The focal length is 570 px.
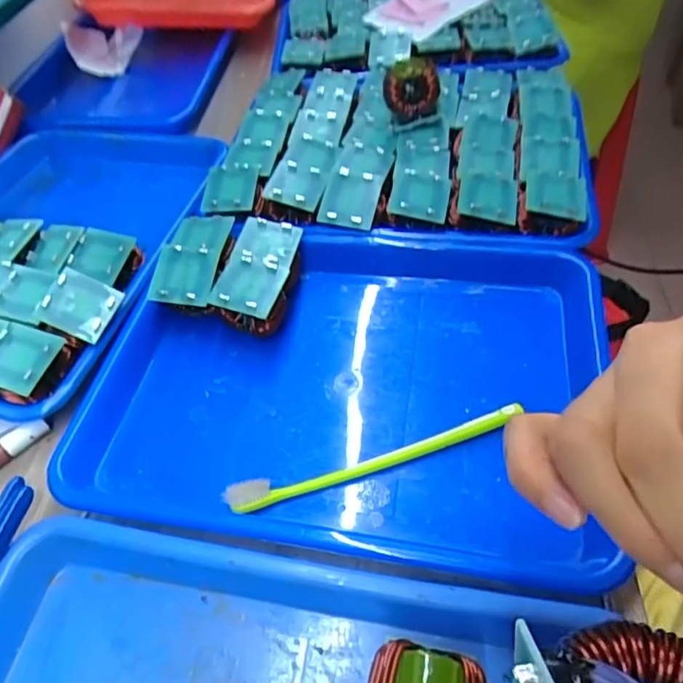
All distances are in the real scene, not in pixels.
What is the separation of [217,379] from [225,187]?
179 millimetres

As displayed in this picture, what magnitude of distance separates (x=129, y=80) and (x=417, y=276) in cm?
60.5

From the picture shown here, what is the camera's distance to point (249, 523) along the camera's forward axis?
12.08 inches

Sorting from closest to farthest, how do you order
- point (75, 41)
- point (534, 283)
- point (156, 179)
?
point (534, 283), point (156, 179), point (75, 41)

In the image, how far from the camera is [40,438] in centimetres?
38.1

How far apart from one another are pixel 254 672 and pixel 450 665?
0.10m

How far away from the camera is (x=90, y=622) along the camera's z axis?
299mm

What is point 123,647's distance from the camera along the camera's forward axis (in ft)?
0.95

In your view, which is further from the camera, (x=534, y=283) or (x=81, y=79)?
(x=81, y=79)

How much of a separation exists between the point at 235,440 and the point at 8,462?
0.15 metres

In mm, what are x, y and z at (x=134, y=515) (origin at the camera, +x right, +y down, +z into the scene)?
(-117, 98, 316)

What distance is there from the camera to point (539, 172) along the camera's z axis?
0.46 meters

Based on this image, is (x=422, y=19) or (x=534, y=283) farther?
(x=422, y=19)

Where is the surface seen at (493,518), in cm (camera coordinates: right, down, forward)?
(8.6, 10.0, 32.4)

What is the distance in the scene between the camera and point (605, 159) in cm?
119.8

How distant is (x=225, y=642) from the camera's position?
0.29 metres

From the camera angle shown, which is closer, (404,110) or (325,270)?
(325,270)

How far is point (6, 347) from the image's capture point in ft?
1.25

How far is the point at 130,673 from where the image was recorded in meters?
0.28

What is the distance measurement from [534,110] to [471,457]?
1.109ft

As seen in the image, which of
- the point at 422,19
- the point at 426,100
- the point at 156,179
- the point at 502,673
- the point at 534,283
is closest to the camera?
the point at 502,673

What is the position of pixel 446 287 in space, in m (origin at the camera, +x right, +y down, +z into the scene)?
(0.082, -0.042, 0.449)

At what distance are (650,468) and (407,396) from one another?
9.96 inches
